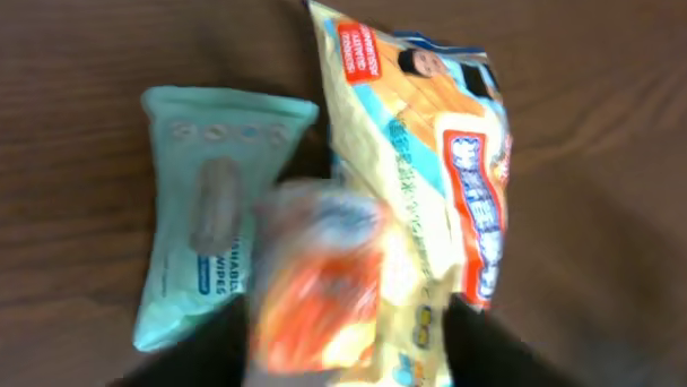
The teal wipes pack at (210,222) sits on which side of the fingers, left or right? Answer: Left
How much further along its pointing direction must the tool tip go to reach the level of the teal wipes pack at (210,222)? Spell it out. Answer: Six centimetres
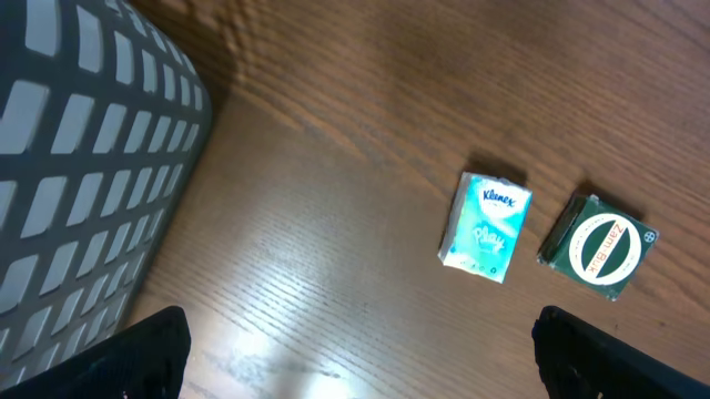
The tissue pack at (486,226) sits on which side of the fingers, left or right? Answer: Right
How much further along its pointing direction must the tool tip go to reach the level of the tissue pack at (486,226)? Spell it out. Answer: Seventeen centimetres
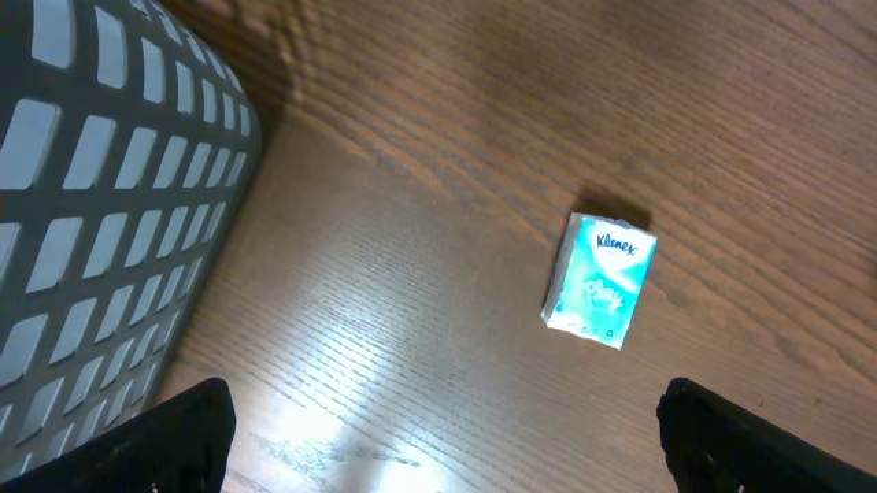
The grey slatted basket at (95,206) sits on which side of the fingers, left or right? Answer: Left
How much further along its pointing direction must the tool tip go to reach the level of the grey slatted basket? Spell it out. Answer: Seven centimetres
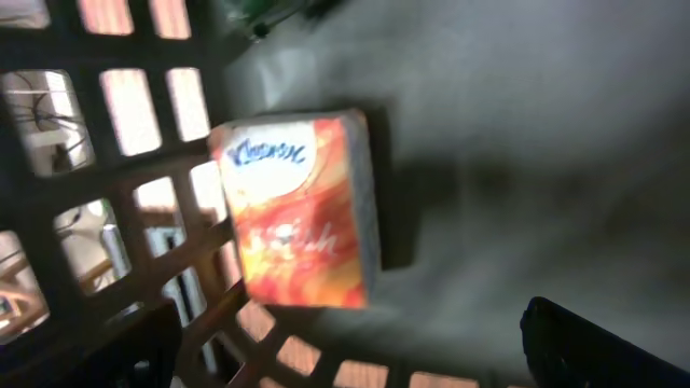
The orange Kleenex tissue pack at (302,210) sits on which side of the fingers, left or right? Answer: Left
How much further along its pointing direction must the tool tip go to reach the level of the orange Kleenex tissue pack at (302,210)? Spell it out. Answer: Four centimetres
